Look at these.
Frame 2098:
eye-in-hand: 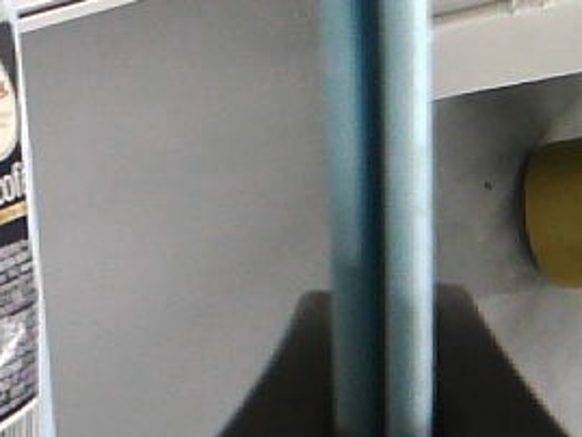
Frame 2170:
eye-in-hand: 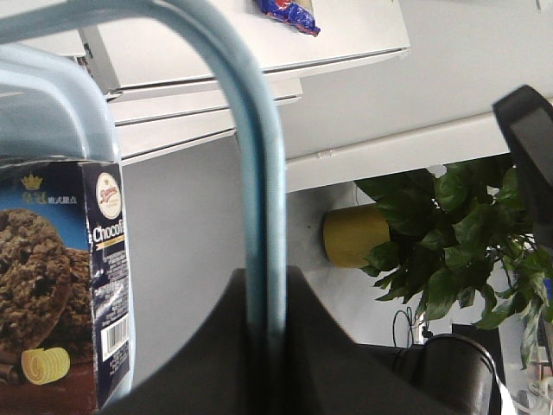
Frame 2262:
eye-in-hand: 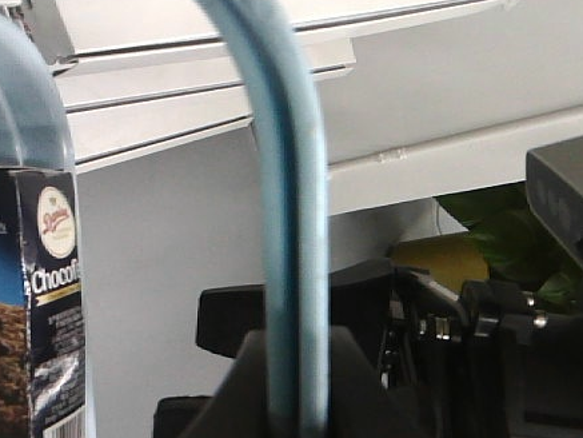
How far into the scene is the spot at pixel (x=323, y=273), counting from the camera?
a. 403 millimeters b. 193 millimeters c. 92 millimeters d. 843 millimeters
c.
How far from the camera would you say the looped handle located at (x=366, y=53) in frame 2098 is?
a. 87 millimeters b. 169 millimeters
a.
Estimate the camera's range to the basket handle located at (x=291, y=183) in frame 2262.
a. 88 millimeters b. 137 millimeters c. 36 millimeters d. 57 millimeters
a.
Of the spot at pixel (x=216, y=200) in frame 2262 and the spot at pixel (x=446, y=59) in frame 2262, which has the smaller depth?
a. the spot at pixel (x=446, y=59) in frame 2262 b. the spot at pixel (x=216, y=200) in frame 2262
a.
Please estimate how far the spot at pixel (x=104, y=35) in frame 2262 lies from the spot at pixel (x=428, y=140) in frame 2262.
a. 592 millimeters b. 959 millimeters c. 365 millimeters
b.
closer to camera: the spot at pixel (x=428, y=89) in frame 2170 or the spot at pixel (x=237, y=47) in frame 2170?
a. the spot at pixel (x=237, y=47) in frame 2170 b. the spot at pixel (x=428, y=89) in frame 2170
a.
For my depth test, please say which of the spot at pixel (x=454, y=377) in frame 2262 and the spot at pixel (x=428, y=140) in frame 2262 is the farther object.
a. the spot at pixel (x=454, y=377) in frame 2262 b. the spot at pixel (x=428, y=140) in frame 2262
b.
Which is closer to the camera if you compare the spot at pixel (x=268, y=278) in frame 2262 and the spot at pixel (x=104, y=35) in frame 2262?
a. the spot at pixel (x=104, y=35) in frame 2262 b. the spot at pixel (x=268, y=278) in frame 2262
b.
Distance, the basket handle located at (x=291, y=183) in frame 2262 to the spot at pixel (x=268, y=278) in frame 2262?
14 millimeters
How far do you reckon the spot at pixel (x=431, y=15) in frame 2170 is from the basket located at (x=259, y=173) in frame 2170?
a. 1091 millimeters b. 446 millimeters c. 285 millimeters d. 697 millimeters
a.
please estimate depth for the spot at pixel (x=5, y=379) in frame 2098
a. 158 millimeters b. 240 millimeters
b.
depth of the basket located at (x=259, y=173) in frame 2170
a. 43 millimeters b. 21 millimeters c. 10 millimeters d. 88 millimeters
d.
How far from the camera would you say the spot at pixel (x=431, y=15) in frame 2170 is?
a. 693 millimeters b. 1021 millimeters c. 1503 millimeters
b.
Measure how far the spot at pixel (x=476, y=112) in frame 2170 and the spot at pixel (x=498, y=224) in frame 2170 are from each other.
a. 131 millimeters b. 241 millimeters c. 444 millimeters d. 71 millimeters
c.
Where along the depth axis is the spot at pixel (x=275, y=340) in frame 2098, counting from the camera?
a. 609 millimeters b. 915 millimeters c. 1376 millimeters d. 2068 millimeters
c.
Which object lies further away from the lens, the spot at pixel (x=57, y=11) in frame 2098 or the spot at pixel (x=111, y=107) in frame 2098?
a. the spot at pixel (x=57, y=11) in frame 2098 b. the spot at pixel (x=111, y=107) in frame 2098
b.
